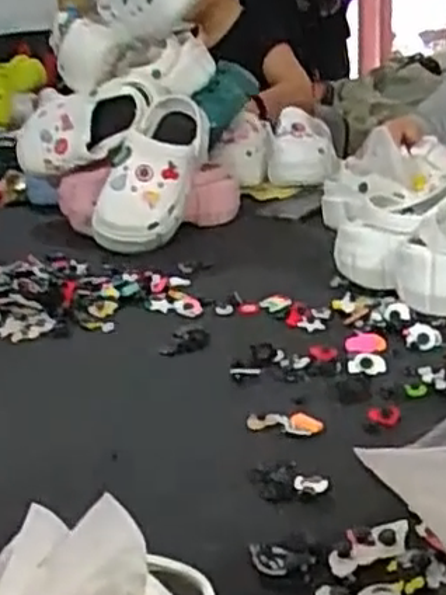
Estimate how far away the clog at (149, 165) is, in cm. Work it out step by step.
Endpoints: (187, 97), (122, 253)
Real size: about 24.4 cm
Size in pixels = sqrt((187 - 122)^2 + (253 - 97)^2) = 169 px
Focal length: about 830 px
Depth = focal length * real size / size in pixels = 830 * 24.4 / 169 = 119.8 cm
